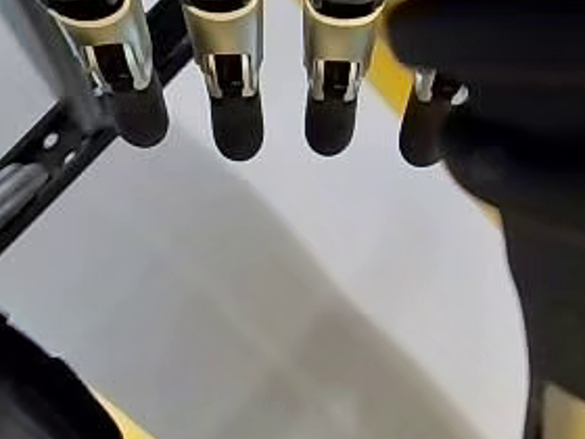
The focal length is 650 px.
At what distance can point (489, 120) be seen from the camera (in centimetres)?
6.8

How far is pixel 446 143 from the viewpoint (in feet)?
0.249

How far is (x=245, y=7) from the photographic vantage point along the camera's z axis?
0.162 m

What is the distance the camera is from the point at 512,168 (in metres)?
0.065

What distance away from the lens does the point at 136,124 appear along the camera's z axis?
0.183 metres

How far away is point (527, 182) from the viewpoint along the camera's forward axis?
0.064m

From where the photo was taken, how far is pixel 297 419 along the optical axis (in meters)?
0.827
